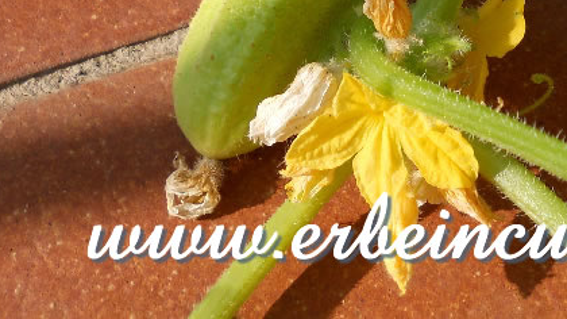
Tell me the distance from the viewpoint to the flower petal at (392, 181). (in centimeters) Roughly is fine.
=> 30cm
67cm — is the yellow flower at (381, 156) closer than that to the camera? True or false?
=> True
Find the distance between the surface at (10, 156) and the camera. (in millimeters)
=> 365mm
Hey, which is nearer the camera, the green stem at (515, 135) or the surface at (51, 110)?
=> The green stem at (515, 135)
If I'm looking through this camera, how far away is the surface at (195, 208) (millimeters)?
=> 350mm
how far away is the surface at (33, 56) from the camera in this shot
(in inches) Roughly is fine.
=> 15in
